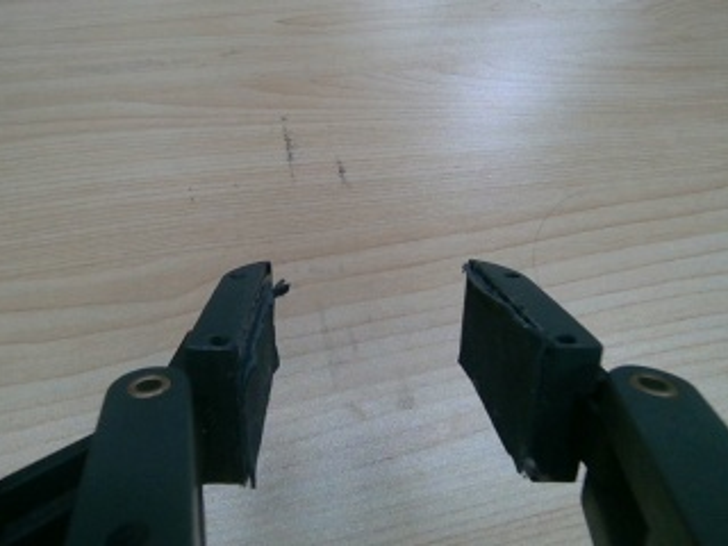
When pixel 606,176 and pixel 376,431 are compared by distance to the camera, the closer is pixel 376,431.
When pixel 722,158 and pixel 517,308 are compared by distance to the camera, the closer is pixel 517,308.
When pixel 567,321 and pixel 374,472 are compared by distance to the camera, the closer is pixel 567,321.
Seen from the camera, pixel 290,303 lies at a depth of 6.9 in.
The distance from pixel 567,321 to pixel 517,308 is 0.3 in.
